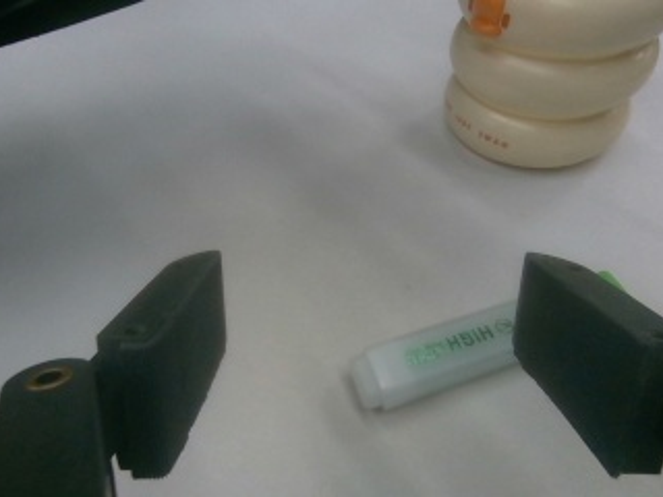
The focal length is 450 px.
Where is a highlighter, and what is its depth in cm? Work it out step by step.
Location: (440, 351)
Edges: (429, 328), (449, 387)
Size in the image = √((449 − 429)² + (387 − 328)²) = 62 px
Physical size ≈ 2.3 cm
Depth = focal length × physical size / size in the image = 450 × 2.3 / 62 = 16.7 cm
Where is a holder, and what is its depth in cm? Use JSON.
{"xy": [552, 94], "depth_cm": 21.3}
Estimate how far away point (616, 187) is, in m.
0.24
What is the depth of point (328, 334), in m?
0.20
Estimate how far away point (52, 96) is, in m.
0.35
